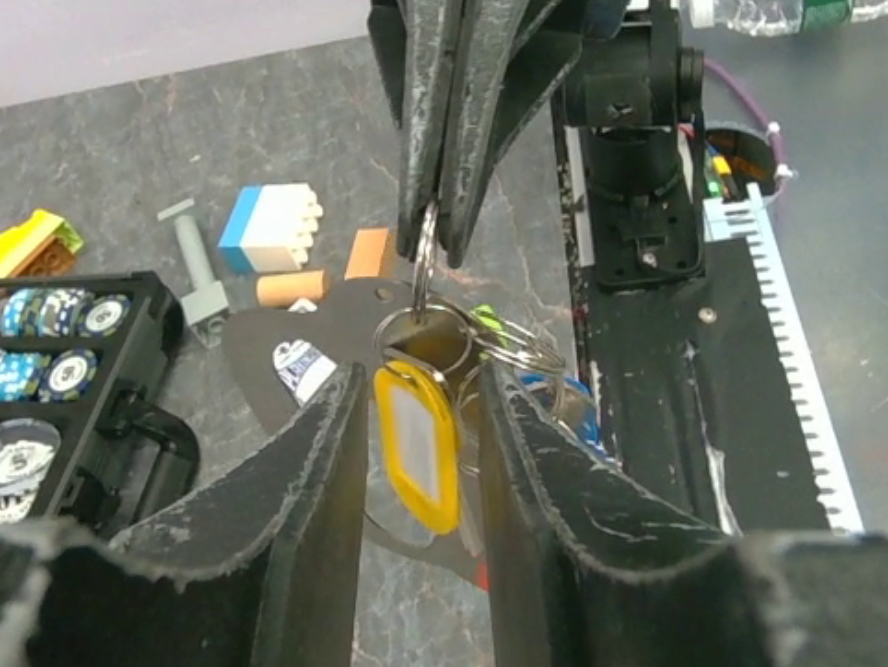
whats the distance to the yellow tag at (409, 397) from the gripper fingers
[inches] 0.3
